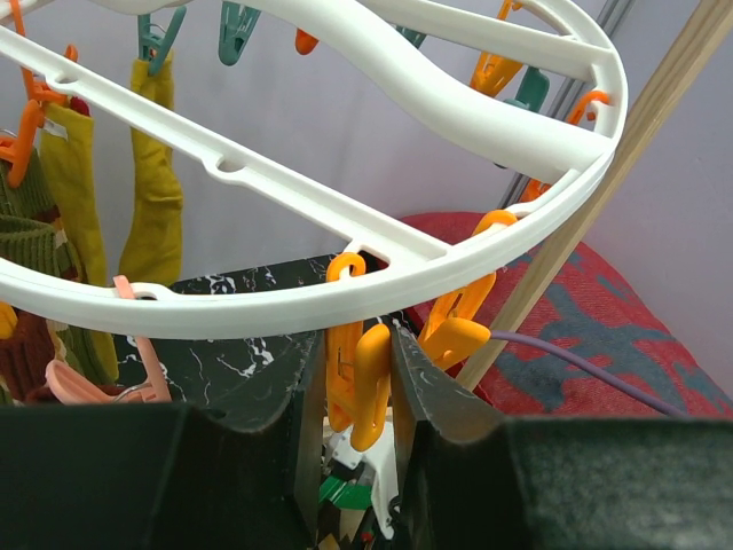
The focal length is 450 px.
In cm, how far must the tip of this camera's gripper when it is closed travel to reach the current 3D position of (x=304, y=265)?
64.1

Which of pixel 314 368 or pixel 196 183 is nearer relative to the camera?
pixel 314 368

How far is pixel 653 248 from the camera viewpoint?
0.764m

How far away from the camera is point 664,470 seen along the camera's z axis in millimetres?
32

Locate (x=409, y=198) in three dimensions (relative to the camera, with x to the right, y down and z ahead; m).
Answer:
(0.076, -0.148, 0.823)

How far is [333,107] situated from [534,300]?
36.8 cm

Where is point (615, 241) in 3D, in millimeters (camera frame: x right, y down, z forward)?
(456, -70, 817)

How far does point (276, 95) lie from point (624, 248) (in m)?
0.655

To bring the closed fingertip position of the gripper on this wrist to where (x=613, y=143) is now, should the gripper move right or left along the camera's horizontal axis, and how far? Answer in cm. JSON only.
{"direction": "right", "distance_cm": 9.3}

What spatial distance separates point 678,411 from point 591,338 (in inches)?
4.75

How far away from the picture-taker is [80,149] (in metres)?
0.275

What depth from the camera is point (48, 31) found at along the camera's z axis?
398 mm

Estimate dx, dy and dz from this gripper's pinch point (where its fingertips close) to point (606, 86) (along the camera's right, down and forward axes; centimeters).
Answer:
(10.7, -10.5, 4.7)

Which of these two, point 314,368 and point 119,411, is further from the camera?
point 314,368

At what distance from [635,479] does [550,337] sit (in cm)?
59.8

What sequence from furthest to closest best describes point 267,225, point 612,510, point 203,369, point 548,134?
point 267,225, point 203,369, point 548,134, point 612,510

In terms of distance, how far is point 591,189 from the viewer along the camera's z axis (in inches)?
6.30

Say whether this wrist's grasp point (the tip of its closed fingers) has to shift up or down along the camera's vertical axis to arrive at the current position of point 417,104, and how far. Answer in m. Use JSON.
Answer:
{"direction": "up", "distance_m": 0.092}

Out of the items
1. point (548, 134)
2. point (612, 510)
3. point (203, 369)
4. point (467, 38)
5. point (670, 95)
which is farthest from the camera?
point (203, 369)

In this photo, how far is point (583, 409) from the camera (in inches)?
20.19

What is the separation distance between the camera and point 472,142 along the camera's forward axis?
7.14 inches

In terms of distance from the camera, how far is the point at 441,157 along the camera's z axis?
0.791 meters

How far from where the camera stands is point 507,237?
0.439 ft

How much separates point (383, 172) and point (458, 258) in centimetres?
63.7

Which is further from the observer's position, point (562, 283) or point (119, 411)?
point (562, 283)

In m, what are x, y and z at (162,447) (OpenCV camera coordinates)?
(-0.015, 0.012, 0.032)

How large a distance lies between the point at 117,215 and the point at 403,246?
53.3cm
